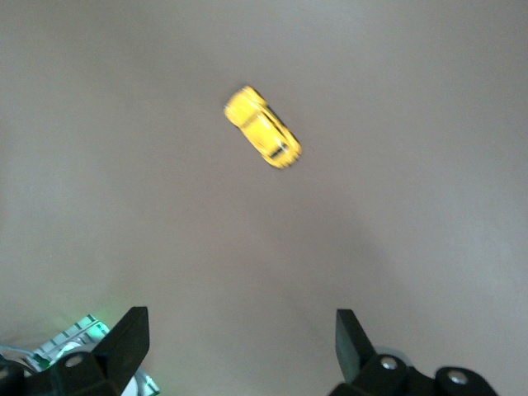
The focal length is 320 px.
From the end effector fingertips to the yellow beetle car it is 26.7 cm.
